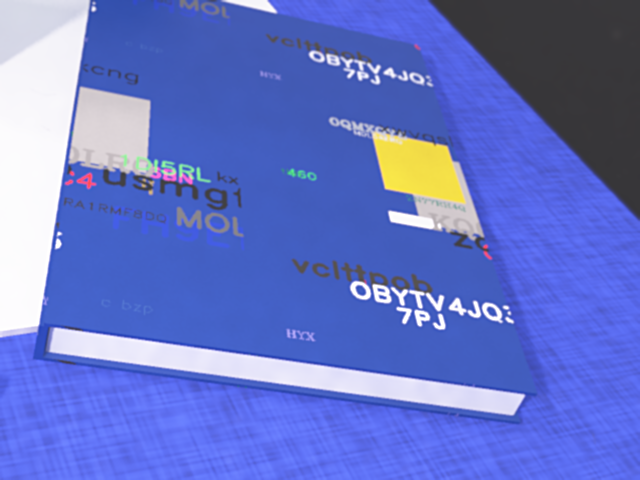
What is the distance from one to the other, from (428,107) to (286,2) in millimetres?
95

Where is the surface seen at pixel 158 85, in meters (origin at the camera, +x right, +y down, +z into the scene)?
(-0.049, -0.046, 0.318)

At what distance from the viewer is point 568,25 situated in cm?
238.8

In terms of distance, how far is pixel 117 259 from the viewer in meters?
0.252

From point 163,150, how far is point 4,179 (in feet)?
0.141

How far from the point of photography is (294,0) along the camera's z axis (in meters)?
0.425

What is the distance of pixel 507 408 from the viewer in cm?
26.5

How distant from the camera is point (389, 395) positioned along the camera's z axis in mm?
258

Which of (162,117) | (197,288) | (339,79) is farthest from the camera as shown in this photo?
(339,79)

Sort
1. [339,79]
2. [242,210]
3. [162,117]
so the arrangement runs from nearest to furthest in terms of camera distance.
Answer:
[242,210] < [162,117] < [339,79]

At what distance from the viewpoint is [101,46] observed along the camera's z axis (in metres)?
0.326

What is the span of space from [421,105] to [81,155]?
127 mm

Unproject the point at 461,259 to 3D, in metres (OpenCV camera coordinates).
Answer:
(0.039, 0.005, 0.294)

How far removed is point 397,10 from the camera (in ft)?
1.466

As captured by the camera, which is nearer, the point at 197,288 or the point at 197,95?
the point at 197,288

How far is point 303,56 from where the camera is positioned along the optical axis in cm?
36.0

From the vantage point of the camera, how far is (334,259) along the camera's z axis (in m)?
0.277

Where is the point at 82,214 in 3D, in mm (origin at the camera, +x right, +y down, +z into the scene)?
(-59, -6, 261)

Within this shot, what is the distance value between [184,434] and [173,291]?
0.035 metres

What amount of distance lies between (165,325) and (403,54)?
7.10 inches

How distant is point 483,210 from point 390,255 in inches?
2.70

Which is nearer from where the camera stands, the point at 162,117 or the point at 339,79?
the point at 162,117
